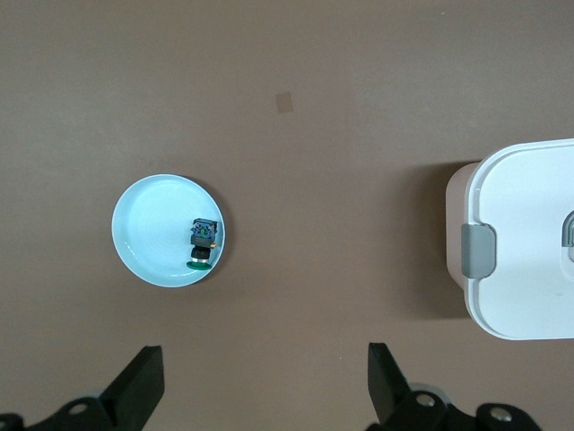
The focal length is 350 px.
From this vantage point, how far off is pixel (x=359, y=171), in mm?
Pixel (x=359, y=171) sits about 550 millimetres away.

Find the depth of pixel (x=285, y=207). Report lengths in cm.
Estimated at 56.4 centimetres.

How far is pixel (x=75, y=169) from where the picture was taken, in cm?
Somewhere near 57.3 centimetres.

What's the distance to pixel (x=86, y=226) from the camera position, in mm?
Its depth is about 587 millimetres.

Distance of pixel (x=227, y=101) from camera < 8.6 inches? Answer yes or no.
No

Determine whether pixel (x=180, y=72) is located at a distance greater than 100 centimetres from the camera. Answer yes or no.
No

